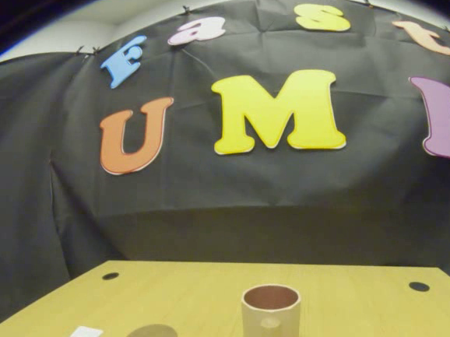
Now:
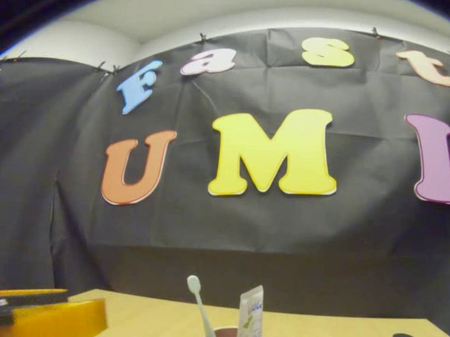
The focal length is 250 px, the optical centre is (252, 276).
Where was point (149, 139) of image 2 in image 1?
[145, 108]
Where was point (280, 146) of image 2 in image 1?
[285, 104]
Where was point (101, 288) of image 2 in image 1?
[115, 258]
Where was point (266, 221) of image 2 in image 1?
[277, 176]
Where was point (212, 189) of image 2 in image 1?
[218, 149]
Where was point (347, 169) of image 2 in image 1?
[355, 125]
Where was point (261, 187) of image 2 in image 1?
[270, 144]
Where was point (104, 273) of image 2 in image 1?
[115, 243]
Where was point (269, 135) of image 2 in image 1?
[273, 94]
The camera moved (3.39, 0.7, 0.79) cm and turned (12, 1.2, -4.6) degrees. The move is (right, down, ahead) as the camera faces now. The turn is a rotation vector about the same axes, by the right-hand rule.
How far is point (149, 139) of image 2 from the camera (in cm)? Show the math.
In image 1: (145, 108)
Lens distortion: too large to triangulate
Depth by eye ≈ 68.2 cm
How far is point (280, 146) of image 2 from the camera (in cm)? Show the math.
In image 1: (285, 104)
Lens distortion: too large to triangulate
Depth by eye ≈ 59.1 cm
